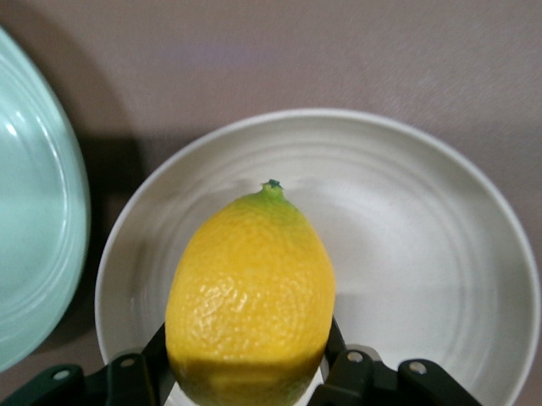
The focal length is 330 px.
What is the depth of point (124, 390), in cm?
9.1
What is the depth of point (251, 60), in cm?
14.5
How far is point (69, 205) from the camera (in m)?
0.16
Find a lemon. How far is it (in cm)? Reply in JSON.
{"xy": [249, 312], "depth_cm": 10.0}
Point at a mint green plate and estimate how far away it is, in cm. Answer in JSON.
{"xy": [44, 185], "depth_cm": 15.6}
